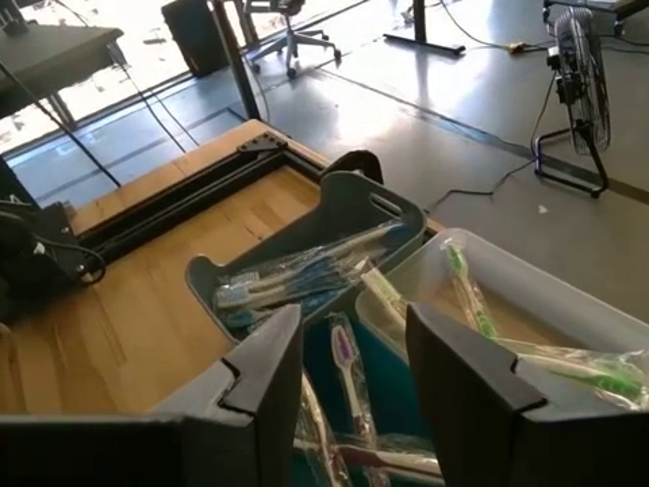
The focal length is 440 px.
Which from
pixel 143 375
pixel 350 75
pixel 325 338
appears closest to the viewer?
pixel 325 338

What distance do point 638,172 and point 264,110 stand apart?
6.859 ft

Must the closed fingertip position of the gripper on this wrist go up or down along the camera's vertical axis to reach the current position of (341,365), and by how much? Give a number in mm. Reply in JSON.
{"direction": "down", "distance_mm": 70}

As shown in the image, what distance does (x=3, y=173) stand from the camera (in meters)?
0.842

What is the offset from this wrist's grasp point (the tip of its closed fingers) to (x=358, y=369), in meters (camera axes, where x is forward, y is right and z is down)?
(0.203, 0.015, 0.072)

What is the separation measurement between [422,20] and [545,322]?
3.212m

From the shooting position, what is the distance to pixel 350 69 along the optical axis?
306.8cm

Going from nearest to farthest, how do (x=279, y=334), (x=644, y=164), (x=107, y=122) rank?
(x=279, y=334)
(x=644, y=164)
(x=107, y=122)

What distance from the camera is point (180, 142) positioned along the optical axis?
2739mm

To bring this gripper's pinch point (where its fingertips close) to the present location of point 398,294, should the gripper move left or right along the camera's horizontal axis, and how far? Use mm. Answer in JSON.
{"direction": "right", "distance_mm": 46}

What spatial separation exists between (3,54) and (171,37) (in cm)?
254.0

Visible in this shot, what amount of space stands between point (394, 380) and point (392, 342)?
0.027 metres

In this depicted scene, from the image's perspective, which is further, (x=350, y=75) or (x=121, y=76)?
(x=121, y=76)

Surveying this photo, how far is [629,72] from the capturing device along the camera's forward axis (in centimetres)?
232.2

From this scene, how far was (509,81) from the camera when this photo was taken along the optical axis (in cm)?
249.5

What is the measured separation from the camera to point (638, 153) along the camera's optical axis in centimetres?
182.5

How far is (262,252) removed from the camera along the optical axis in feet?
1.460

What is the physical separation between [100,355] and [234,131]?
1.408 feet

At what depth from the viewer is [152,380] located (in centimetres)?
41.3

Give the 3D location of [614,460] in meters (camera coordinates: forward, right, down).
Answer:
(0.043, 0.028, 0.021)

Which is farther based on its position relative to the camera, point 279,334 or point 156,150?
point 156,150

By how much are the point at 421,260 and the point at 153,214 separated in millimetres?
404

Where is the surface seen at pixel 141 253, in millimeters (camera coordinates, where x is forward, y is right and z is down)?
(563, -237, 13)

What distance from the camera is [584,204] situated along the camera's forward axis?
5.461 ft

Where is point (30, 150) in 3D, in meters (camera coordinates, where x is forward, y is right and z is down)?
(3.164, -2.164, -0.682)

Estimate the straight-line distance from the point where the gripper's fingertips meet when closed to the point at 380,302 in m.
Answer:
0.225
